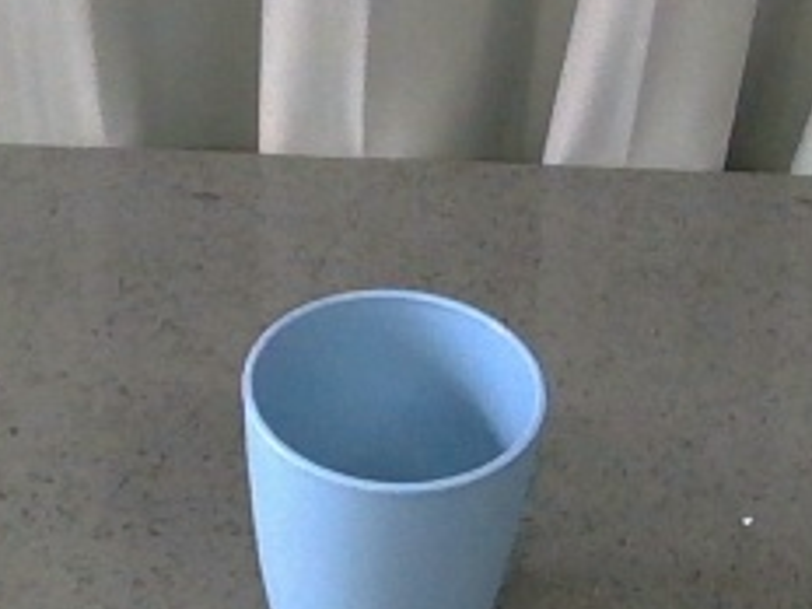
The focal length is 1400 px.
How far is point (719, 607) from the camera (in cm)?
43.5
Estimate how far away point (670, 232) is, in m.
0.62
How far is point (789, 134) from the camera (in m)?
0.68
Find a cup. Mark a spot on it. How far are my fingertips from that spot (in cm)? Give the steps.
Where the fingertips would meet: pixel (464, 504), depth ~ 10.2 cm
Cup: pixel (397, 498), depth ~ 32.8 cm
Ahead = object depth - fingertip depth = 32.8 - 10.2 = 22.6 cm
Right of the fingertips ~ 0.4 cm
Down from the fingertips ~ 4.6 cm
Distance = sqrt(ahead**2 + right**2 + down**2) = sqrt(22.6**2 + 0.4**2 + 4.6**2) = 23.1 cm
